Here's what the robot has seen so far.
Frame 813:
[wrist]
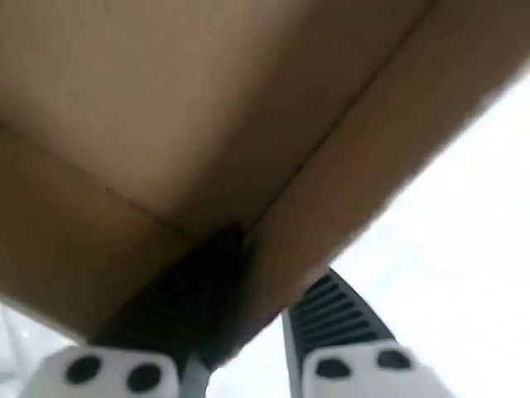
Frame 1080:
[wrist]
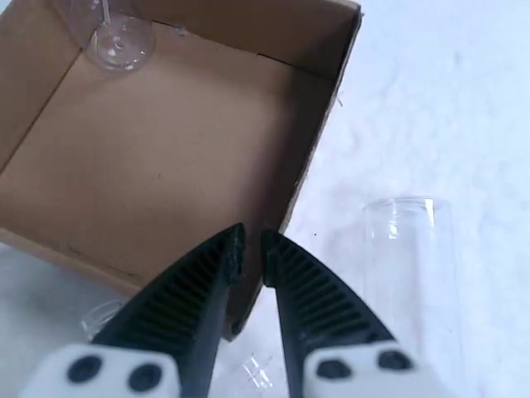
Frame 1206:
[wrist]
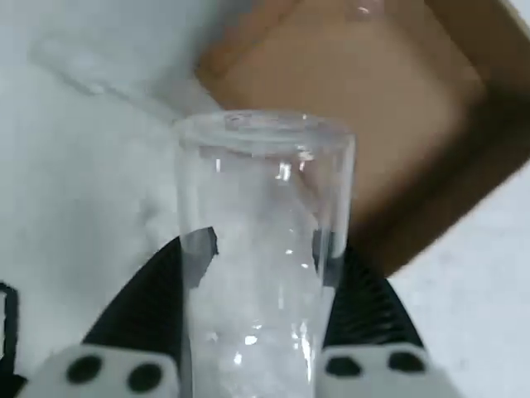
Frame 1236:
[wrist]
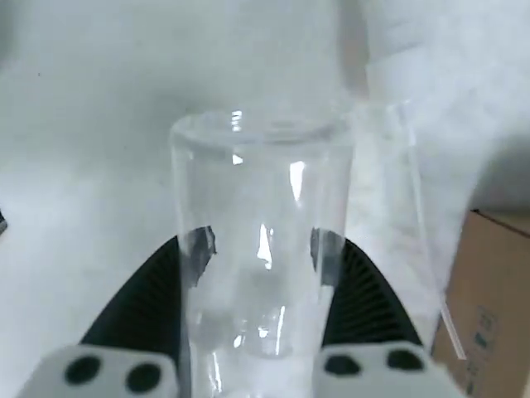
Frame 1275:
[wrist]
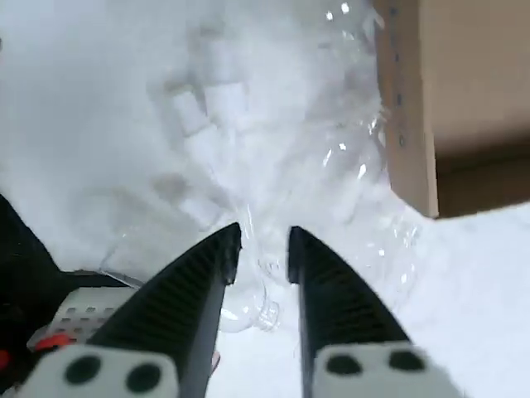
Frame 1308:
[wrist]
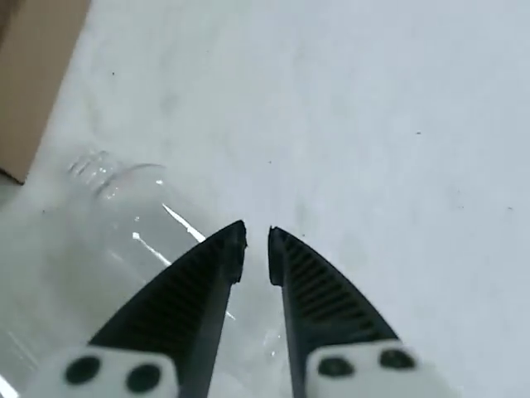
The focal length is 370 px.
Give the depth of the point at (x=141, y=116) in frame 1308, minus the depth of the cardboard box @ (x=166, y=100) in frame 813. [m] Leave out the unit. 0.044
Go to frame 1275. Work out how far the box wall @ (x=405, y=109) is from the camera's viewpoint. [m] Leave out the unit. 0.199
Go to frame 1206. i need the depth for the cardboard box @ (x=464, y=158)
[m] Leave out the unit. 0.263
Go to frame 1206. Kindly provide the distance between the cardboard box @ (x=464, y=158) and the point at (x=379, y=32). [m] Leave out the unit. 0.105
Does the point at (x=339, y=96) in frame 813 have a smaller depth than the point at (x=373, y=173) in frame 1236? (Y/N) Y
